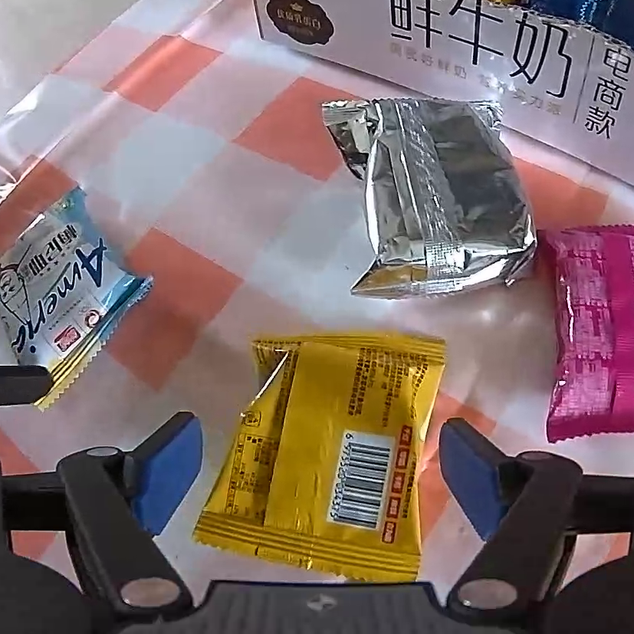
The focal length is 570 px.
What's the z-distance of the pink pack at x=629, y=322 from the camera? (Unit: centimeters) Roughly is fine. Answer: The pink pack at x=629, y=322 sits about 17 cm away.
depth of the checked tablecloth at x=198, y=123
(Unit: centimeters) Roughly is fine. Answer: I'd estimate 27 cm.
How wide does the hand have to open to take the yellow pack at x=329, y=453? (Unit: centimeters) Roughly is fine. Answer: Around 6 cm, I'd say.
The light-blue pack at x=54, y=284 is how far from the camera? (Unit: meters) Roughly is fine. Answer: That's 0.21 m.
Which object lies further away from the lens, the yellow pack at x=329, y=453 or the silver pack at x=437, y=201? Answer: The silver pack lies farther out.
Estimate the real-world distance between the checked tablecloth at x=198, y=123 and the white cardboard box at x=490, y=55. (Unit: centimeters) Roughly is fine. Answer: They're about 14 cm apart.
